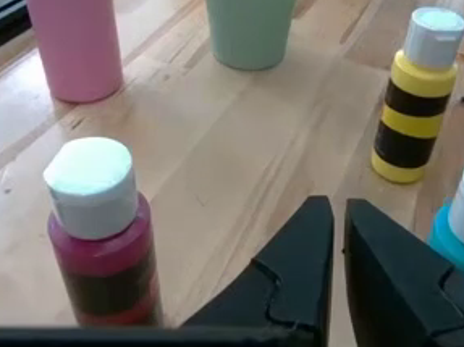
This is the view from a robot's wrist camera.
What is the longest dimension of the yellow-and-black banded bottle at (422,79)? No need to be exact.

Approximately 4 in.

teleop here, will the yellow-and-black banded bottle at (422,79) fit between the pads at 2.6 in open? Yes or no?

Yes.

